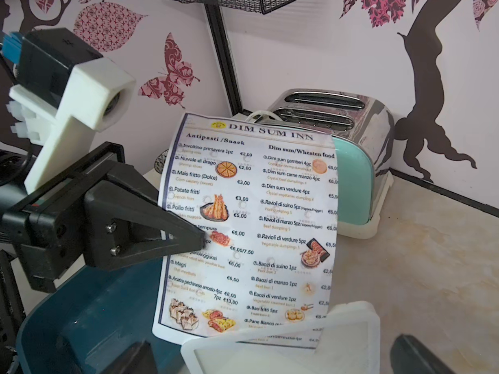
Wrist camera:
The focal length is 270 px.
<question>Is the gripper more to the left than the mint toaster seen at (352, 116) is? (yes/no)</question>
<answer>yes</answer>
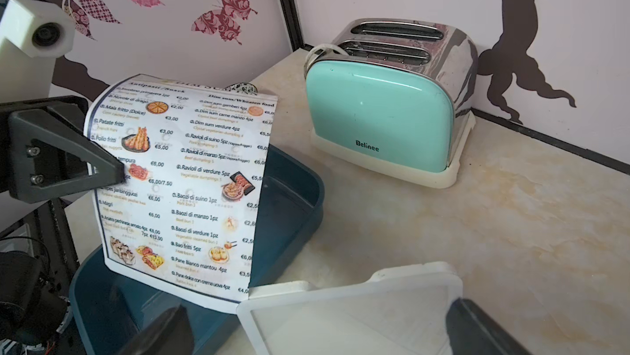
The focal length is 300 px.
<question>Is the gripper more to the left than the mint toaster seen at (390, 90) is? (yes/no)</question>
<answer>yes</answer>
